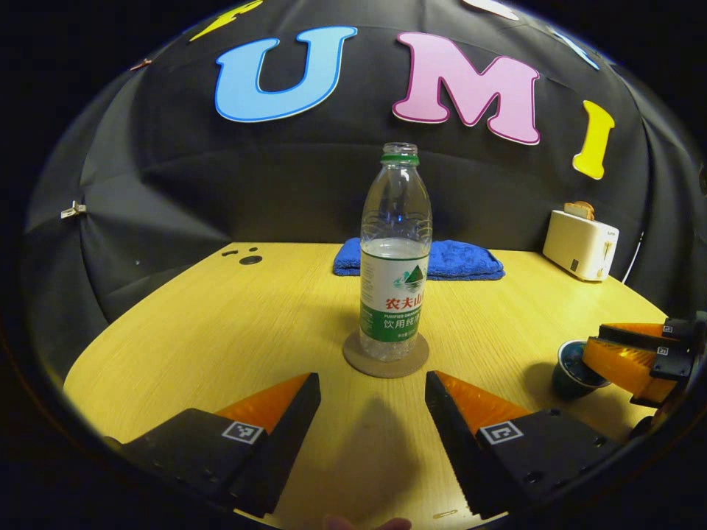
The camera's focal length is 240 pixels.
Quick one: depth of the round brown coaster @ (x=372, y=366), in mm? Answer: 215 millimetres
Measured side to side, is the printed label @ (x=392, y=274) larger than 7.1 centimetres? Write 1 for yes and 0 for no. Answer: 0
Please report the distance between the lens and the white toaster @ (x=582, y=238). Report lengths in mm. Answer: 431 millimetres
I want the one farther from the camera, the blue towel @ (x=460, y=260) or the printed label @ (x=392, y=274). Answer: the blue towel
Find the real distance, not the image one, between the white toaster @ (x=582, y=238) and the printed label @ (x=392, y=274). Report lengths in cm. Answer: 57 centimetres
